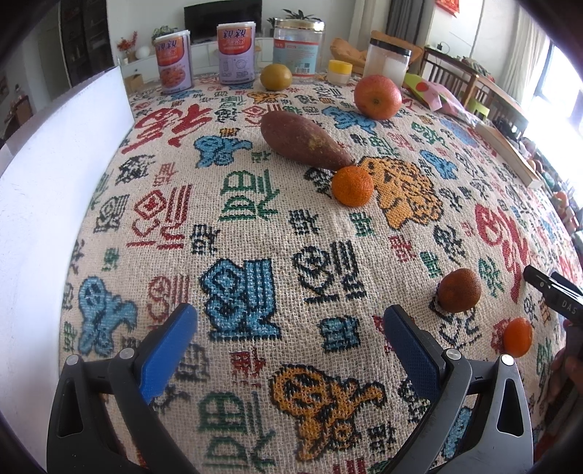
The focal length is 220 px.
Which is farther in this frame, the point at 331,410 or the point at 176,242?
the point at 176,242

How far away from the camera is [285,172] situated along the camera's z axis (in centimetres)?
18.7

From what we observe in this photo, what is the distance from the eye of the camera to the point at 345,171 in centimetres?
15.9

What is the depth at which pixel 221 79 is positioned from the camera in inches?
12.41

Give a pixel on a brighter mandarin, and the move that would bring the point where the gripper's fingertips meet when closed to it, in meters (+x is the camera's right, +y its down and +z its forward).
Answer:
(352,186), offset (0.047, -0.075, 0.025)

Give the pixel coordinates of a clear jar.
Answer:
[298, 47]

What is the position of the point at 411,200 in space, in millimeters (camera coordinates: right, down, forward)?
(111, -37, 181)

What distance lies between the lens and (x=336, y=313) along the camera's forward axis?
0.405 ft

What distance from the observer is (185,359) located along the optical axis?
10.2 centimetres

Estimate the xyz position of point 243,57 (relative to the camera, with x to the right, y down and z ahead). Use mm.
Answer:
(-76, -308, 277)

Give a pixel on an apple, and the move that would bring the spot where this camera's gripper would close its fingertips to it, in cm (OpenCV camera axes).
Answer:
[378,97], offset (11.8, -22.3, 10.4)

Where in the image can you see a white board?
(44, 204)

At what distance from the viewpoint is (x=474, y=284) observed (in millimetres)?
106

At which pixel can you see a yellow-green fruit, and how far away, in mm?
(276, 77), 279 mm

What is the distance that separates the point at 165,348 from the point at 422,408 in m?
0.143

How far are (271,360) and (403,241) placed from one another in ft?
0.409

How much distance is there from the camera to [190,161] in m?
0.190

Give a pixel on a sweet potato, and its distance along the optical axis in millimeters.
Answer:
(304, 140), 170 millimeters

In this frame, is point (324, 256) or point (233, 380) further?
point (324, 256)

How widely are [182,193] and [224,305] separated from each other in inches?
3.99

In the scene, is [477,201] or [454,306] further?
[477,201]

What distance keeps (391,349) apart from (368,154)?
188 mm

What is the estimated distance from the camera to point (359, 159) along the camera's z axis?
0.684ft
